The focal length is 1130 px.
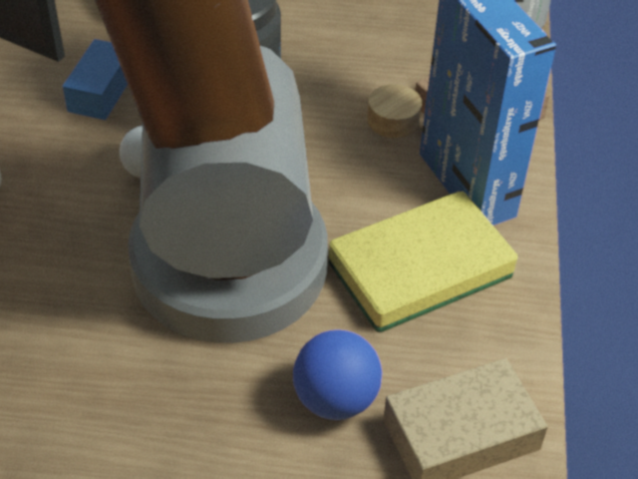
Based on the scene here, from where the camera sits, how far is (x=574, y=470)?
5.358 ft

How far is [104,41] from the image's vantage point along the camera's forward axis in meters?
0.936

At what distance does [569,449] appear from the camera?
165.6cm

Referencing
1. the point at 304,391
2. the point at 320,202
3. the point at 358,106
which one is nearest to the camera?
the point at 304,391

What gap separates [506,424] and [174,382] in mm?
217

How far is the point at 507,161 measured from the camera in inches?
31.36

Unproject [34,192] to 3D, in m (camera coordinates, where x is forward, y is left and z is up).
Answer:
(0.858, 0.215, 0.036)

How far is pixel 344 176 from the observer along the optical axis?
0.878 metres

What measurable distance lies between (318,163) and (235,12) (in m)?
0.276

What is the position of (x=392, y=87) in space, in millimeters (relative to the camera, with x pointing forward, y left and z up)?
(918, -59, 123)

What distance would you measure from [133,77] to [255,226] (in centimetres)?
12.0

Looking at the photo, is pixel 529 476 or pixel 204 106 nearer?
pixel 204 106

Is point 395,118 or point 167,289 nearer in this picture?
point 167,289

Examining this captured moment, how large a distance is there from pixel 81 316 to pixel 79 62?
9.49 inches

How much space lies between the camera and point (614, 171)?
2045mm

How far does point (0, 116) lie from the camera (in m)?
0.913

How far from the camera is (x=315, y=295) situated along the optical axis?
2.577 ft
